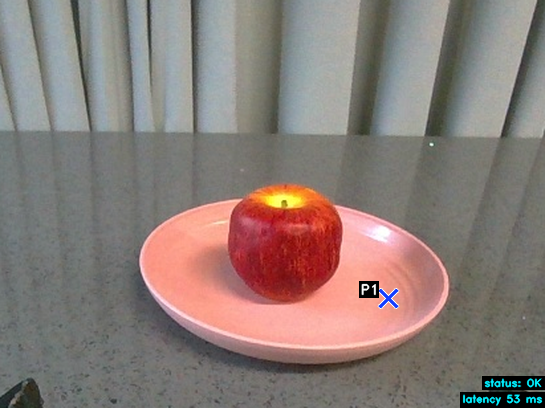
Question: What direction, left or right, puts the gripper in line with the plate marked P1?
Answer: Right

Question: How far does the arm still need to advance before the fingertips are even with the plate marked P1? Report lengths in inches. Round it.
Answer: 8 inches

